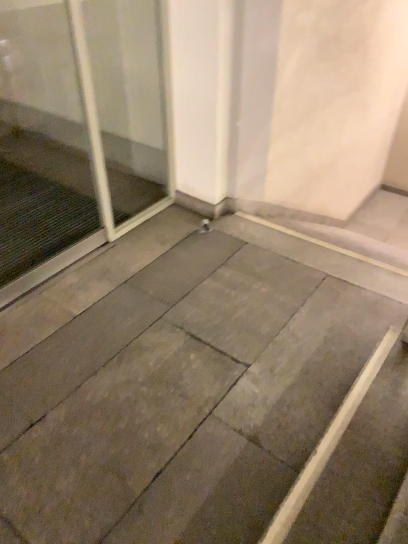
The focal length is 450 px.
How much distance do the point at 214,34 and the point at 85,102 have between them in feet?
3.50

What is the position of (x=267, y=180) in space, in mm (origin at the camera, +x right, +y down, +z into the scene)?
(545, -722, 3777)

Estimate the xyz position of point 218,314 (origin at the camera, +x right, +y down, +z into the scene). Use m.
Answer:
(0.08, 0.26, 2.39)

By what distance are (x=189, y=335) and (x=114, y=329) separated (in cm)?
39

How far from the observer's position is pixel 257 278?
8.61ft

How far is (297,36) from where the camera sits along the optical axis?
3.21m

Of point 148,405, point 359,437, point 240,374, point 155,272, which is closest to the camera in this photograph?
point 359,437

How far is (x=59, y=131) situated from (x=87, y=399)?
2.83 meters

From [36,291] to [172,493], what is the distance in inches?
55.4

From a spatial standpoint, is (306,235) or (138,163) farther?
(138,163)

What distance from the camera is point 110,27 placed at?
3191 mm

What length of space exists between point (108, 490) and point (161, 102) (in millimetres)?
2430

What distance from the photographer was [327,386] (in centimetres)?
201

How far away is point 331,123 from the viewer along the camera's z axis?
447 cm

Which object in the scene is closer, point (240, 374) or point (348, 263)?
point (240, 374)

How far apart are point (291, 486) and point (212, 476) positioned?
0.95 ft

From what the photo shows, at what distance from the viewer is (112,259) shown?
2.78 meters

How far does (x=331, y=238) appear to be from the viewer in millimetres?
3432

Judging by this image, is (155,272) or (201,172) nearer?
(155,272)

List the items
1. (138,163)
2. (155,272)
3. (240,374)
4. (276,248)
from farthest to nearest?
(138,163) > (276,248) > (155,272) > (240,374)

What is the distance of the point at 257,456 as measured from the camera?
1.75 m

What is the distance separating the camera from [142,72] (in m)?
3.09

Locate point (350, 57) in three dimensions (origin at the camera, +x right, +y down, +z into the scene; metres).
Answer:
(1.35, -1.91, 4.09)
